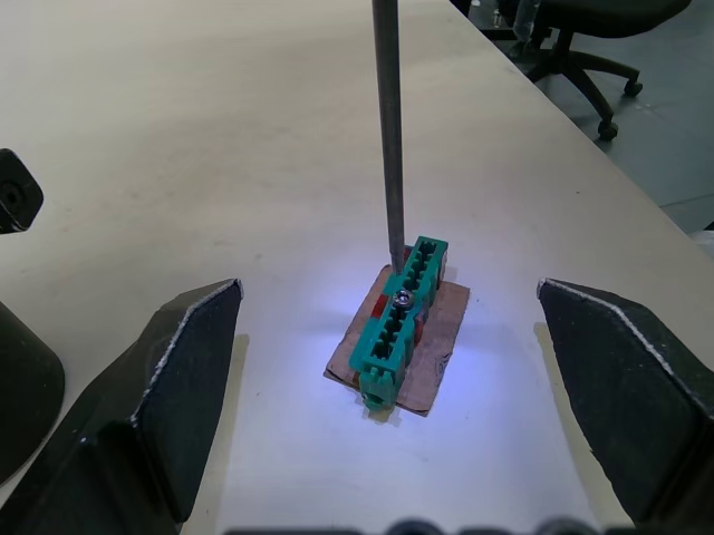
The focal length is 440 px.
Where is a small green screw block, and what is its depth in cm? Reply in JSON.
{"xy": [380, 357], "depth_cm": 9.9}
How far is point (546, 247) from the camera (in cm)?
13.2
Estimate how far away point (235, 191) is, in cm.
16.0
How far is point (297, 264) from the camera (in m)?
0.133
